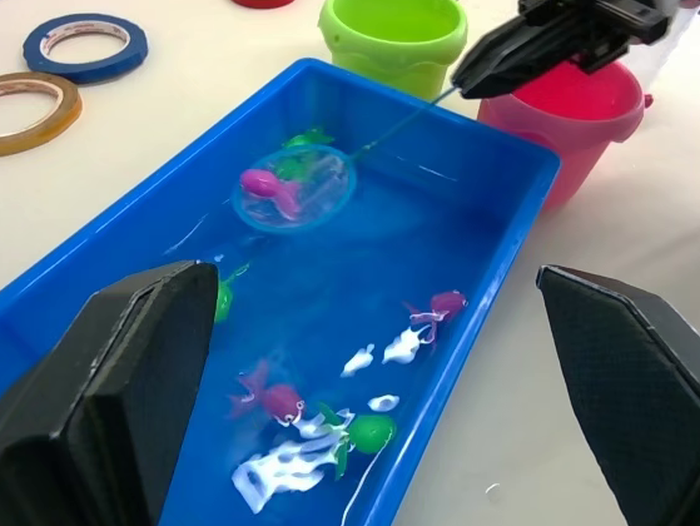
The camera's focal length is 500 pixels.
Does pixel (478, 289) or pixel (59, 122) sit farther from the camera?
pixel (59, 122)
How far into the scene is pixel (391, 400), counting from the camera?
10 in
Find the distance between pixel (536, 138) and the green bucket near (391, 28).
8 in
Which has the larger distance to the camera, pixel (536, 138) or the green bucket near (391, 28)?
the green bucket near (391, 28)
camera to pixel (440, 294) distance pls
12 in
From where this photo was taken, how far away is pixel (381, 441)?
9 in
